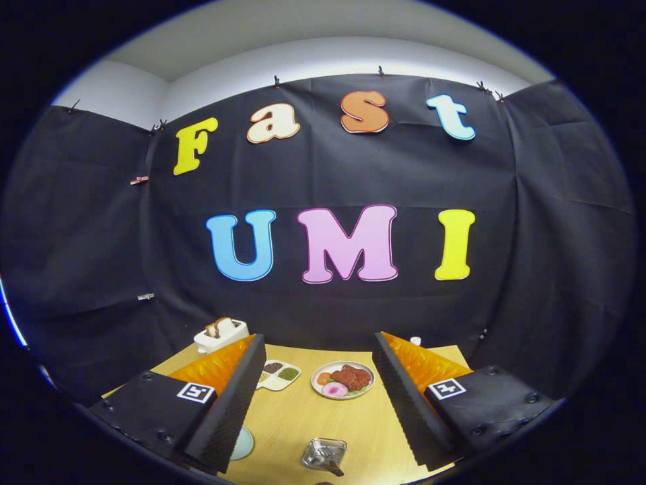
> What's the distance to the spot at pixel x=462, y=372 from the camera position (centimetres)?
Estimated at 7.5 centimetres.
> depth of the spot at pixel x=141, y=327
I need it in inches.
It's about 31.9 inches away.
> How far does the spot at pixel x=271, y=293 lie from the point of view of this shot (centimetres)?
About 86.8 centimetres.
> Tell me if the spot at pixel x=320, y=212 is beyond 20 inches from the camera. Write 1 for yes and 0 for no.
1
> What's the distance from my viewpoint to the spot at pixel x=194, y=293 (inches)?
The camera is 37.0 inches from the spot at pixel x=194, y=293.
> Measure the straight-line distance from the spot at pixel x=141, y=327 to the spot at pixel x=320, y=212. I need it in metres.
Best guess: 1.181 metres.
